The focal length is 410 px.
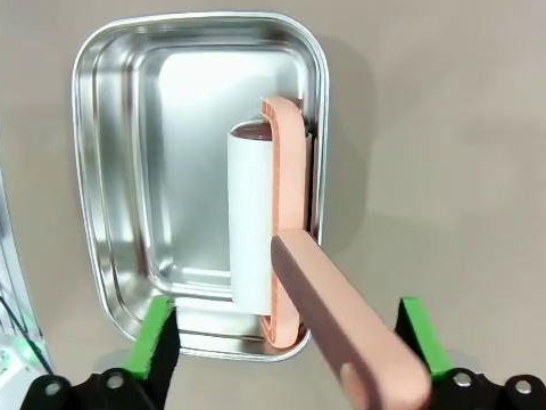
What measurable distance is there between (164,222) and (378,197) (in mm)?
139

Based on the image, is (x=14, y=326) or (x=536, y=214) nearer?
(x=536, y=214)

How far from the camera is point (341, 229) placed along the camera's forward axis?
255 millimetres

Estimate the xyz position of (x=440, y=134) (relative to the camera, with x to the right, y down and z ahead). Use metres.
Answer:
(0.098, -0.041, 0.227)

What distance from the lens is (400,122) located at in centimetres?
22.8

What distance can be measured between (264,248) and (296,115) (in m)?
0.070

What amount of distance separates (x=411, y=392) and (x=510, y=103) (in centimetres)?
19.5

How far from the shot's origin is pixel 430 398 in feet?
0.300

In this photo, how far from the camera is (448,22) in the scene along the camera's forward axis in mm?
205

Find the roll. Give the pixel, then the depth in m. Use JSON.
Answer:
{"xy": [250, 215], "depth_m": 0.205}

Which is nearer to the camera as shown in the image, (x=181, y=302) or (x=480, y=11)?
(x=480, y=11)

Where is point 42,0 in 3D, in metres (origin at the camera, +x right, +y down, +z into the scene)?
(-0.161, -0.140, 0.229)

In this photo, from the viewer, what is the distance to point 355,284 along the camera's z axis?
0.266 m

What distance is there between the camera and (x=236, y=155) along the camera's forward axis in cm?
19.9

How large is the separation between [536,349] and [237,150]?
0.274 metres

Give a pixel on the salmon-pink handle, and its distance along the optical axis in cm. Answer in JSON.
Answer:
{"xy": [346, 341], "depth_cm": 11.3}

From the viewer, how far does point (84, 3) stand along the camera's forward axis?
22.7 cm

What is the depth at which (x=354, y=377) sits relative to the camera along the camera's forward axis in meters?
0.107

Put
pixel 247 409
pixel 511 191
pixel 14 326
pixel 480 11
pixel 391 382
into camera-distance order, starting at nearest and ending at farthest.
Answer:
pixel 391 382 < pixel 480 11 < pixel 511 191 < pixel 247 409 < pixel 14 326
